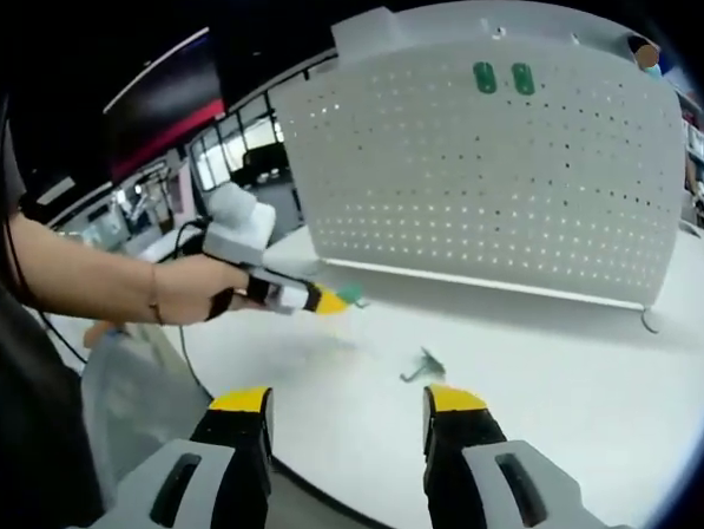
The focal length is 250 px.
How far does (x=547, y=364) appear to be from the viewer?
21.4cm

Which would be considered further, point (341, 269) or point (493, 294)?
point (341, 269)

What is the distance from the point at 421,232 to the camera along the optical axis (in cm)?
39.1

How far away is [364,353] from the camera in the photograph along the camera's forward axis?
1.018ft

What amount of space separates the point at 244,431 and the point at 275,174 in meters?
3.10

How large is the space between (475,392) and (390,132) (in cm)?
35.7

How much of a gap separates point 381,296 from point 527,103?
37.0 cm

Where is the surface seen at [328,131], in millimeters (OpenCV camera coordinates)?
(-39, -225, 380)

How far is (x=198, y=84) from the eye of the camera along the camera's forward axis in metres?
0.48

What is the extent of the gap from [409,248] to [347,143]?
20.6cm

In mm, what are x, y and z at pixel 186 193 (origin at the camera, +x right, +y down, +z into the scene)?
(-561, -249, 694)

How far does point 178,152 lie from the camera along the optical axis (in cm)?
69.0

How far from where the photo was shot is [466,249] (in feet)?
1.19

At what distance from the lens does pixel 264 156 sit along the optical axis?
2692 mm

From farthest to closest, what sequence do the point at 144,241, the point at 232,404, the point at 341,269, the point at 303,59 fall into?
the point at 144,241, the point at 303,59, the point at 341,269, the point at 232,404

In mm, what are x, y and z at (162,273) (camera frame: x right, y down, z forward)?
(-181, 7, 188)

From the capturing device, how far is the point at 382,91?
29.7cm

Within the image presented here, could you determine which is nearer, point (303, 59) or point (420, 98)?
point (420, 98)

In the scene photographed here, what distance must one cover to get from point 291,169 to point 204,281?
32.9 centimetres

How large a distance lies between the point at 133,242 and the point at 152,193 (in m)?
0.98

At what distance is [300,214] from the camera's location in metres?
2.36

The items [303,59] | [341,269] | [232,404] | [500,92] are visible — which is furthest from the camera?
[303,59]

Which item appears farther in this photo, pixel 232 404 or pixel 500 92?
pixel 500 92
